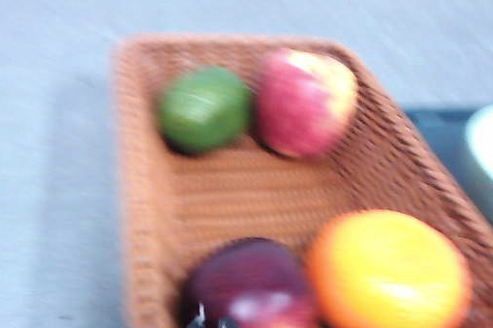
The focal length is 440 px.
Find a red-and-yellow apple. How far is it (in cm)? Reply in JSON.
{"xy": [307, 89], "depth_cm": 30.2}
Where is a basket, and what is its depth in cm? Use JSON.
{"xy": [187, 205], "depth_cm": 30.8}
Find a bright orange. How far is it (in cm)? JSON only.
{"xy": [391, 280], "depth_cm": 20.9}
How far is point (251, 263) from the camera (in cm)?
20.4
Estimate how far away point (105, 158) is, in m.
0.350
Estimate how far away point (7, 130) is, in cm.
36.2
